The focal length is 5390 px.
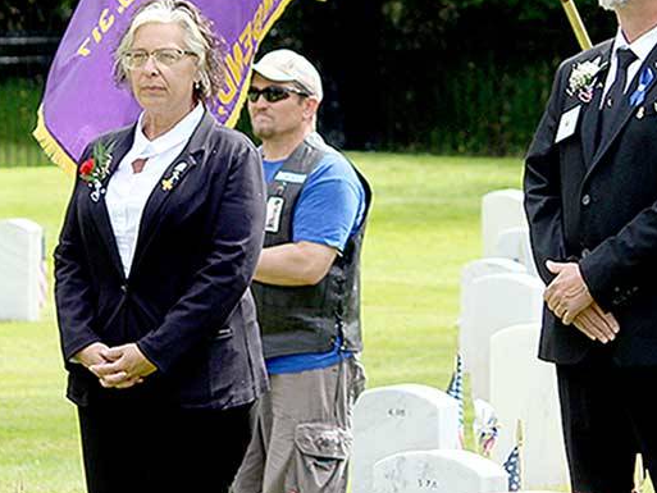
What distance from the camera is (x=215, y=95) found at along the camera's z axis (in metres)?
15.9

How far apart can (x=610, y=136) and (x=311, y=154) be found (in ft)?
15.3

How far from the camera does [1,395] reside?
113ft

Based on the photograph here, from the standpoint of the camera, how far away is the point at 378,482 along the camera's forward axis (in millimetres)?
15794

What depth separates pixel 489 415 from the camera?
24614mm

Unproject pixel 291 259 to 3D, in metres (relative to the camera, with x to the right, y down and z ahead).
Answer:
(-0.13, 0.04, 18.69)

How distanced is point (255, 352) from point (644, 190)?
145 centimetres

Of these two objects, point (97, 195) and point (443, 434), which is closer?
point (97, 195)

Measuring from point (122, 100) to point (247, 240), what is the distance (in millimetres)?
5496

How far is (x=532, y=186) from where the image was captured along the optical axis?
15.2 meters

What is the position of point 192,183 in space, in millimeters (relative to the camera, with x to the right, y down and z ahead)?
(-379, -175, 15043)

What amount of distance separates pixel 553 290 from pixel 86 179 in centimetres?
161

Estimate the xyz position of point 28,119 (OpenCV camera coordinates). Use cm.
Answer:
(-414, -175, 7451)

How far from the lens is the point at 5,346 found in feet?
130

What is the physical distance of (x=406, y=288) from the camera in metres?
47.5

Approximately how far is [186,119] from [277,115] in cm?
366

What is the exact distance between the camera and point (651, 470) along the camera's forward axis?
14.7m

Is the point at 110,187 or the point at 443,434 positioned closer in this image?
the point at 110,187

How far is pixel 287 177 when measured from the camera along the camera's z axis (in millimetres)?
19076

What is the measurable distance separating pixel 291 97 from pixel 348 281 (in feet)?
2.60
